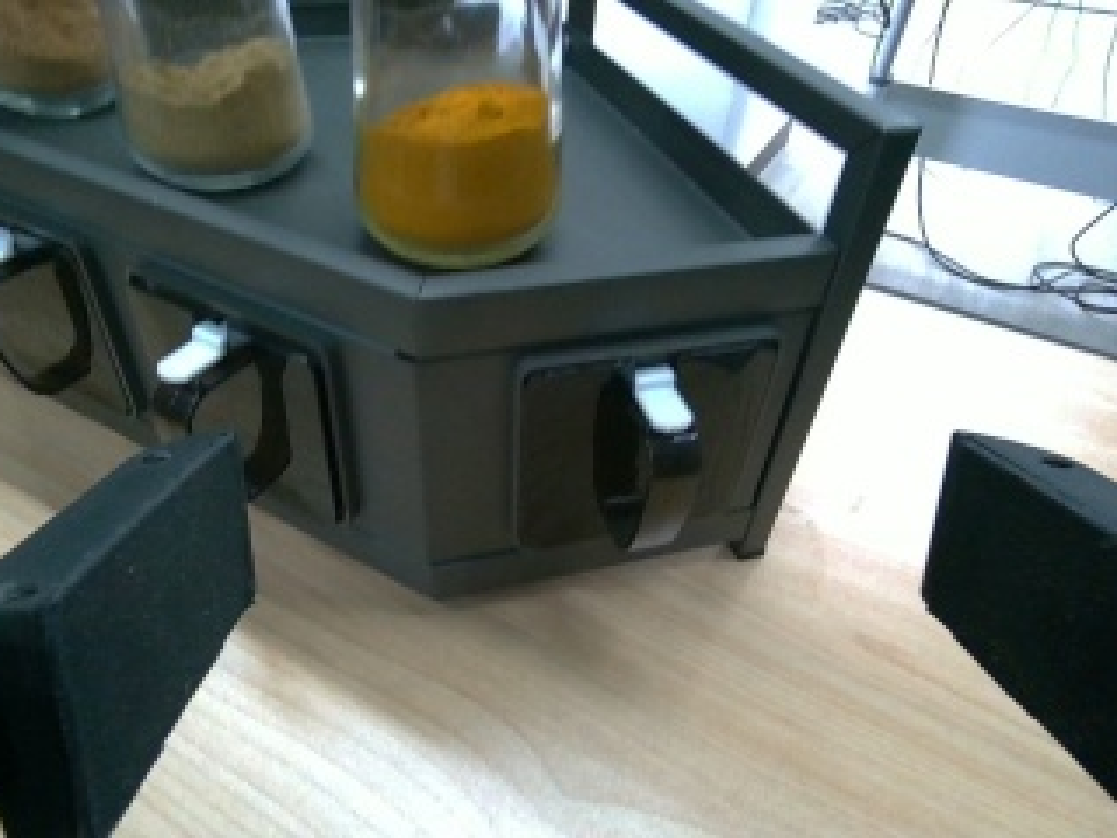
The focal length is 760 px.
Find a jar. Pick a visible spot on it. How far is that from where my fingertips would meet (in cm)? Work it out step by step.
Where the fingertips would meet: at (579, 465), depth ≈ 11.2 cm
Jar: at (455, 57), depth ≈ 17.8 cm
Ahead = object depth - fingertip depth = 17.8 - 11.2 = 6.6 cm
Right of the fingertips ≈ -2.4 cm
Down from the fingertips ≈ -9.2 cm
Straight-line distance = sqrt(ahead^2 + right^2 + down^2) = sqrt(6.6^2 + (-2.4)^2 + (-9.2)^2) = 11.6 cm
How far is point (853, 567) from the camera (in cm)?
26.9
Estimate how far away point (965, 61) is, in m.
1.862
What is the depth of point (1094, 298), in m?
1.749
